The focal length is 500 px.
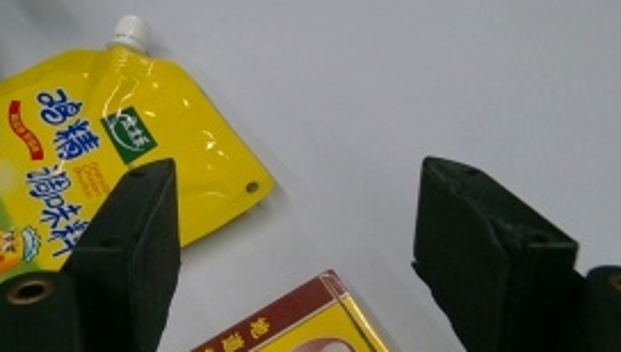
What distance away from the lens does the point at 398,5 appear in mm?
310

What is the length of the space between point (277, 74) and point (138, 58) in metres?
0.08

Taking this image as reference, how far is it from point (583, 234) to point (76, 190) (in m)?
0.23

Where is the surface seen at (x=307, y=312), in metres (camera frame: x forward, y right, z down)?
(0.185, -0.002, 0.050)

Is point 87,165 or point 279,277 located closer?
point 279,277

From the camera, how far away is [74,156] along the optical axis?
0.24 m

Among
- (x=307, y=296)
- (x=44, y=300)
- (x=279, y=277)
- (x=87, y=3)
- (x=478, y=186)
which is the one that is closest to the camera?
(x=44, y=300)

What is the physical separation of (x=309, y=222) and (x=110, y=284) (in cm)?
16.6

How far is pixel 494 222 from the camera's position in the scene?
0.08 meters

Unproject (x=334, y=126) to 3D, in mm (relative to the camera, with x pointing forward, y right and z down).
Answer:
(260, 12, -26)

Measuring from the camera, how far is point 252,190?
23.2 cm

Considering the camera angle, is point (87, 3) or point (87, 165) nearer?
point (87, 165)

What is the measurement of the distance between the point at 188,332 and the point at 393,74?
17.3cm

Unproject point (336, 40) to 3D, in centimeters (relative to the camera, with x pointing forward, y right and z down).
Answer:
(29.5, 1.5, -8.1)

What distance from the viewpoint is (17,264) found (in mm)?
199

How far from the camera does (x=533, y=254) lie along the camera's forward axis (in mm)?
72

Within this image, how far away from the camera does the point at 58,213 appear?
0.723 ft

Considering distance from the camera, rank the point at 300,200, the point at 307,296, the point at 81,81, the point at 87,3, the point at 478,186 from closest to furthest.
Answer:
the point at 478,186 → the point at 307,296 → the point at 300,200 → the point at 81,81 → the point at 87,3

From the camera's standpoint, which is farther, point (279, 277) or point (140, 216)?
point (279, 277)

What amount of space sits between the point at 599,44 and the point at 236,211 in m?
0.22

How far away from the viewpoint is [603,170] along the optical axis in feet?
0.81

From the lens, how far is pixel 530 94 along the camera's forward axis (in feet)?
0.89

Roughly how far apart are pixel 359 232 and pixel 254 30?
146 mm
